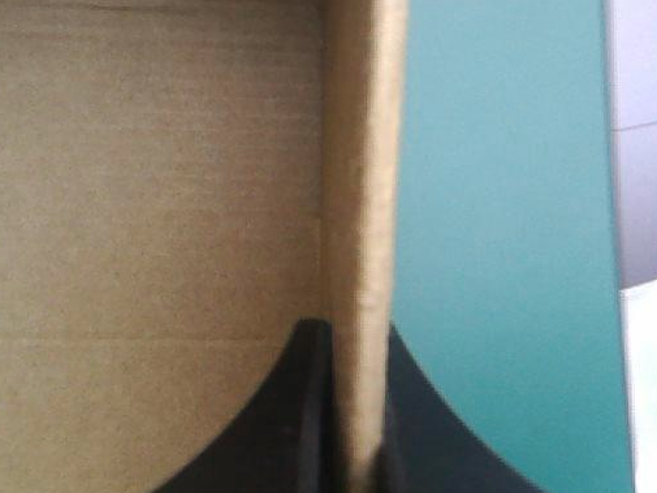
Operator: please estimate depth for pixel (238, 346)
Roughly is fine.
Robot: Estimated at 7 inches.
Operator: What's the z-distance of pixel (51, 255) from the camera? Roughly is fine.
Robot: Around 7 inches.
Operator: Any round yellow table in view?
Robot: nope
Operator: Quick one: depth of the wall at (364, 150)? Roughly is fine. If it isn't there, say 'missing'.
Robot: About 3 inches.
